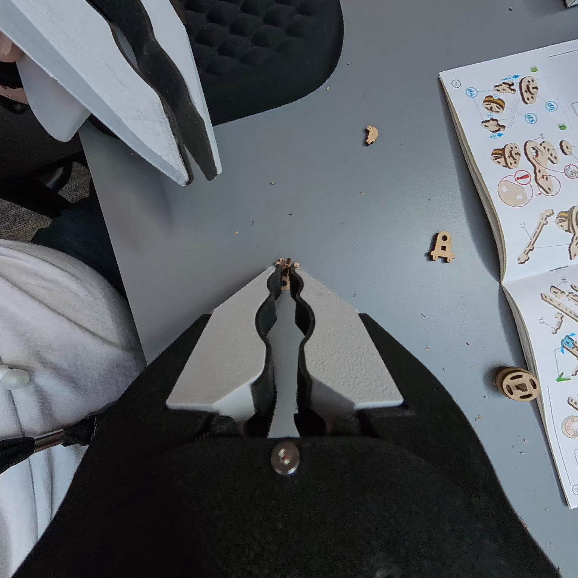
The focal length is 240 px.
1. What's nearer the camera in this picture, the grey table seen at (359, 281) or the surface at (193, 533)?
The surface at (193, 533)
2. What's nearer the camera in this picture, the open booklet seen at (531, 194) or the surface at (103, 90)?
The surface at (103, 90)
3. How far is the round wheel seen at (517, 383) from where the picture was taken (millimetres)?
~152 mm
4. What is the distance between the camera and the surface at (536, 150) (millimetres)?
~161 mm
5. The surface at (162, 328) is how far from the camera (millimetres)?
~160 mm
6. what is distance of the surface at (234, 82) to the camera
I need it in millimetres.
~149 mm
